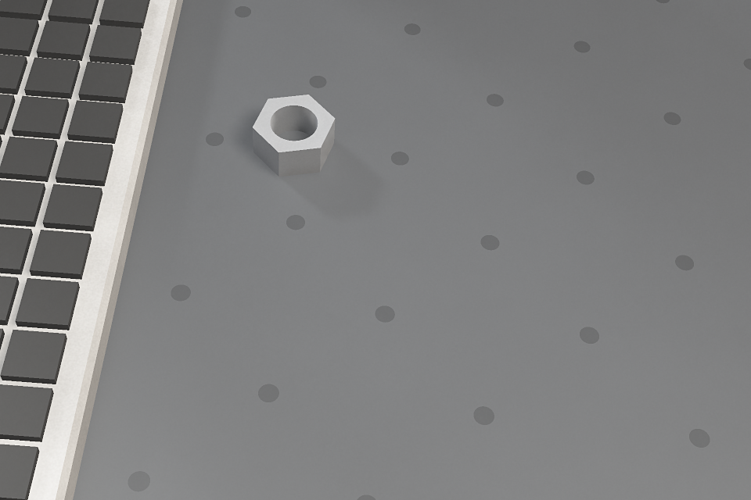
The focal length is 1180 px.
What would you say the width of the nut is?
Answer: 2.9 cm, roughly.
